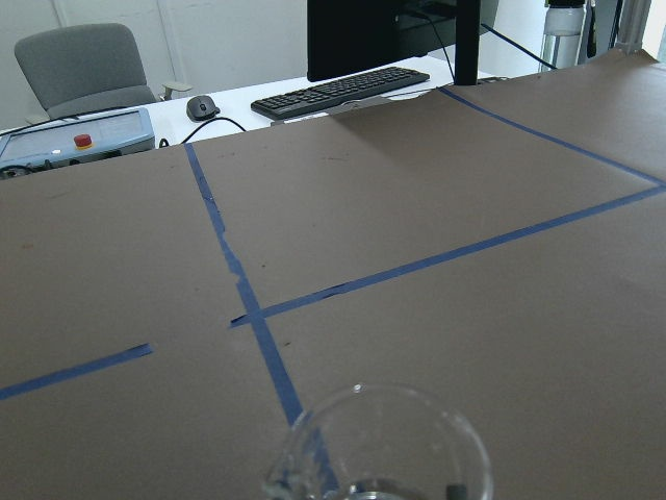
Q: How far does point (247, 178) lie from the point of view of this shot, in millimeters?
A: 544 millimeters.
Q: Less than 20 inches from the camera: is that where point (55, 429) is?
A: Yes.
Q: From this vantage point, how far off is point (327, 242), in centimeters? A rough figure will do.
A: 42 centimeters.
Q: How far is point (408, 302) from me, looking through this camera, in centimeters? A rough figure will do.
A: 34 centimeters.
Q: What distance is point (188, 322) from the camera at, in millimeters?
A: 339 millimeters.
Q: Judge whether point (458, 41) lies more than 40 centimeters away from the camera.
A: Yes.
